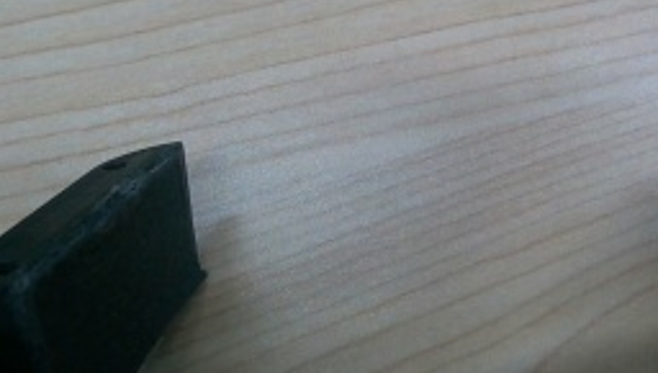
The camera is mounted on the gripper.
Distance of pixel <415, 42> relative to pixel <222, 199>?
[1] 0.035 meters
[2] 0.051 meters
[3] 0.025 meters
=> [2] 0.051 meters
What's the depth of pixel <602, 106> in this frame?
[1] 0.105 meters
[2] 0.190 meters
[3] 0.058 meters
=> [1] 0.105 meters
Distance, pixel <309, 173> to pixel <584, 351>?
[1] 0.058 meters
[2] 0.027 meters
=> [1] 0.058 meters
